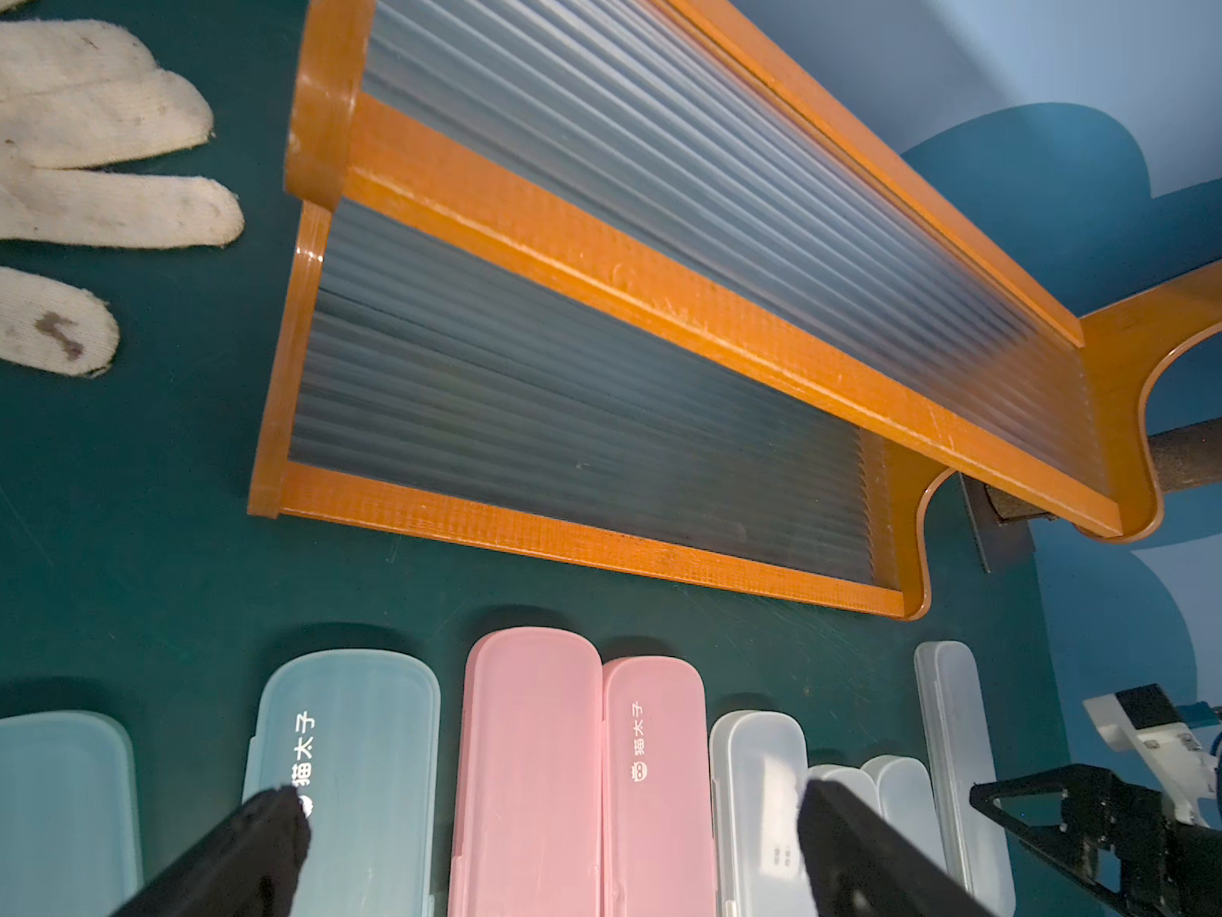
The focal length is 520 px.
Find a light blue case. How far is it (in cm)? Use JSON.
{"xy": [349, 706], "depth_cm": 21.4}
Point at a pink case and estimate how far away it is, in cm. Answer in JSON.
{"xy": [657, 764], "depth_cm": 28.7}
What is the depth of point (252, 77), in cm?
25.8
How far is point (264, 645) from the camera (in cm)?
21.5
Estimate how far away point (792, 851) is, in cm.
33.2
